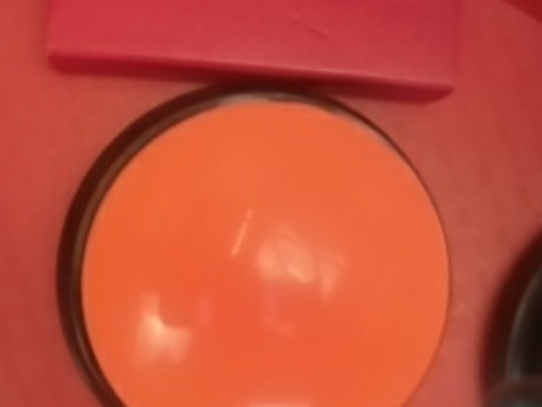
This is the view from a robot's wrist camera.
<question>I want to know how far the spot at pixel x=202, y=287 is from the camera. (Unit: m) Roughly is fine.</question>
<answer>0.12</answer>
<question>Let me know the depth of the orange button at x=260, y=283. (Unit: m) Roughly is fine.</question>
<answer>0.12</answer>
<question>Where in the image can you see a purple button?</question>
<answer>No purple button in this image</answer>
